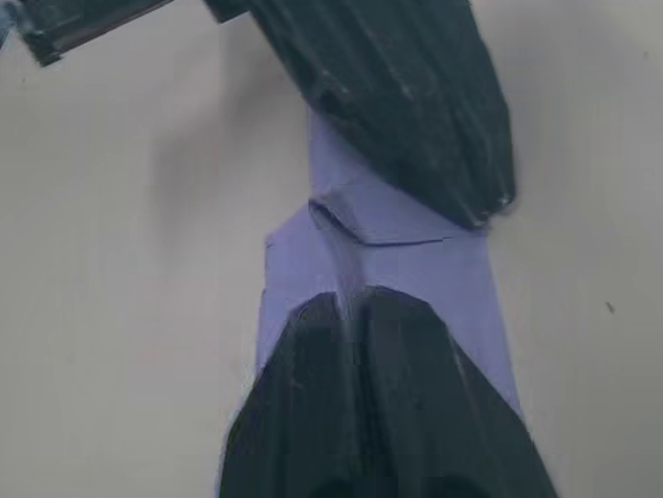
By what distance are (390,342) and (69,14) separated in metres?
0.094

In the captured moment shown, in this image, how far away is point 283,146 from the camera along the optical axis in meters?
0.135

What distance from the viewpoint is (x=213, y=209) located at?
130mm

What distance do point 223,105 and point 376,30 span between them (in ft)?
0.213

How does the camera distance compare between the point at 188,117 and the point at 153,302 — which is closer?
the point at 153,302

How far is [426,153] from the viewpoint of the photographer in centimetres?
10.3

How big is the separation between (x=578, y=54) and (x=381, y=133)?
61 millimetres

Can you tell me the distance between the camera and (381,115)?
0.102 m

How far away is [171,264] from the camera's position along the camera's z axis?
124 mm

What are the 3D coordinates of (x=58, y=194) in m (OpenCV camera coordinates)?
(-0.074, -0.015, 0.145)

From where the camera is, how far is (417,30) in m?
0.099

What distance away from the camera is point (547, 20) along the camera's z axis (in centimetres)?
14.1

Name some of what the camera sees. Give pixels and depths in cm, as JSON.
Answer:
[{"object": "paper", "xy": [422, 275], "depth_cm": 10.6}]

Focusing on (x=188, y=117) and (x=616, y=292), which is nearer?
(x=616, y=292)

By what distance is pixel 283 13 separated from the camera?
100 mm

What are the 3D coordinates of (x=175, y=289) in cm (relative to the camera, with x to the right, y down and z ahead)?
(-3.4, 0.9, 12.0)

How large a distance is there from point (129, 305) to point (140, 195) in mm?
32
